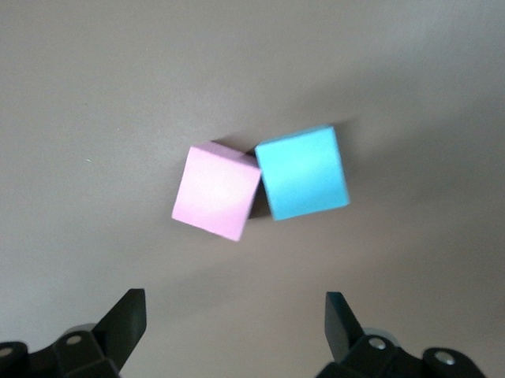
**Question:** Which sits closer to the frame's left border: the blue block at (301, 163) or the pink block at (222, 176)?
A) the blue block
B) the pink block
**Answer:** B

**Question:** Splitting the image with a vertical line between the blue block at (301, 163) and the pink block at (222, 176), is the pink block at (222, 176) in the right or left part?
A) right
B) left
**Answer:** B

